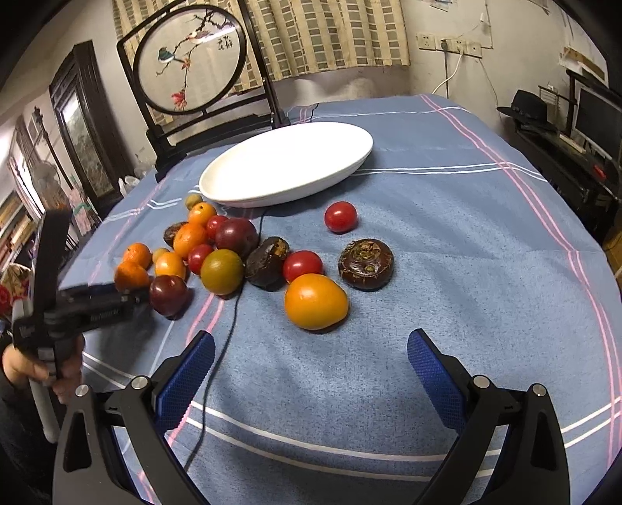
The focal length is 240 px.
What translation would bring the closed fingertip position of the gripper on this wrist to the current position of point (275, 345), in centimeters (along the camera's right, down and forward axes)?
(-2.7, 1.9, 2.8)

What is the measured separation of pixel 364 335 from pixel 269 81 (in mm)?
514

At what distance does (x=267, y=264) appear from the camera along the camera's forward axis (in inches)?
6.99

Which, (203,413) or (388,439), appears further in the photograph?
(203,413)

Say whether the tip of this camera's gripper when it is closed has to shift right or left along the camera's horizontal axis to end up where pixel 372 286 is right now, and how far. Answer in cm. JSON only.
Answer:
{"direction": "right", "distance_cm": 4.1}

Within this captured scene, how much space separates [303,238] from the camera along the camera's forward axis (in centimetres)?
22.5

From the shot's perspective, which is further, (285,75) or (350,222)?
(285,75)

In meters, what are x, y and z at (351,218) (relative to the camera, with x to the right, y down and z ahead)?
(0.035, -0.041, 0.210)

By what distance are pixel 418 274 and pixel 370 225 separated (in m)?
0.070

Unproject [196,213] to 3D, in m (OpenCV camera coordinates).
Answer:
(-0.136, -0.060, 0.254)

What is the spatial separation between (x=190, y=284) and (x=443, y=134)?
1.450 feet

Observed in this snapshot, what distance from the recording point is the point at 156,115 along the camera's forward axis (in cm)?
98.3

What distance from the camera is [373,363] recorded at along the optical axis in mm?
135

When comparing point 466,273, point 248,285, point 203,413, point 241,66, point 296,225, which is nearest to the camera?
point 203,413

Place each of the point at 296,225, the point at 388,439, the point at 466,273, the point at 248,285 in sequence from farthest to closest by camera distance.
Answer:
the point at 296,225 > the point at 248,285 > the point at 466,273 > the point at 388,439

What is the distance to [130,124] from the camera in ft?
3.445

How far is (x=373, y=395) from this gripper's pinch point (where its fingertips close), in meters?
0.053

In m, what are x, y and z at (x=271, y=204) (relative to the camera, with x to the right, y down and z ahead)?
(-0.045, -0.065, 0.252)

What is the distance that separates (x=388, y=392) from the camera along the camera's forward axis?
0.120 meters

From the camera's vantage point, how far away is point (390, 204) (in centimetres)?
23.2

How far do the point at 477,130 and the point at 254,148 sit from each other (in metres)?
0.417

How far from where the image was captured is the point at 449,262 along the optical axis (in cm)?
16.8

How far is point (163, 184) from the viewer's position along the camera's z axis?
46.4 centimetres

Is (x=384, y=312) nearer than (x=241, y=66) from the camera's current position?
Yes

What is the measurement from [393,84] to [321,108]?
620 mm

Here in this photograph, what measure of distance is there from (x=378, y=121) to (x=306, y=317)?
1.496ft

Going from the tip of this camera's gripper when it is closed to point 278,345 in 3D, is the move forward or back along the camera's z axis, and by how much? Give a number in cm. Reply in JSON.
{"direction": "forward", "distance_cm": 2.8}
